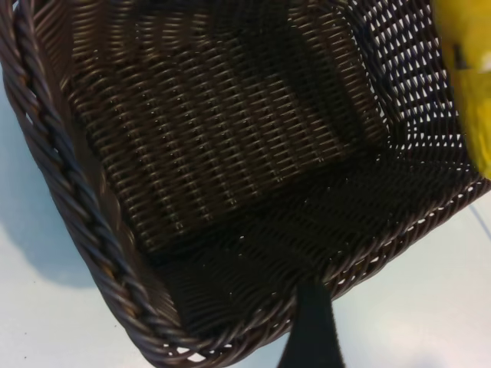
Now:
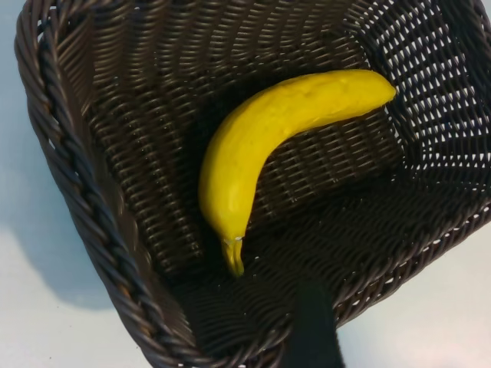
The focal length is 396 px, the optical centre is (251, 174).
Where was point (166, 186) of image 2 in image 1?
[150, 165]
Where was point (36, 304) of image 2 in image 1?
[15, 279]
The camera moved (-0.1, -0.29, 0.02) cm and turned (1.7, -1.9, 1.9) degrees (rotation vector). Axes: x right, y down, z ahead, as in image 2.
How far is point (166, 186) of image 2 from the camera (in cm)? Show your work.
In image 1: (150, 165)
Lens distortion: small
Corrected for the turn = (150, 165) rotated by (-1.7, 1.9, -1.9) degrees = (164, 180)
Shift in y = 180 - 186 = -6 px, too small to triangulate
Depth by eye ≈ 20.3 cm
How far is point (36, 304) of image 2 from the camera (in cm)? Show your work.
In image 1: (15, 279)
Lens distortion: small
Corrected for the turn = (15, 279) rotated by (-1.7, 1.9, -1.9) degrees = (34, 297)
Shift in y = 297 - 304 = -7 px, too small to triangulate
Depth by eye ≈ 18.0 cm
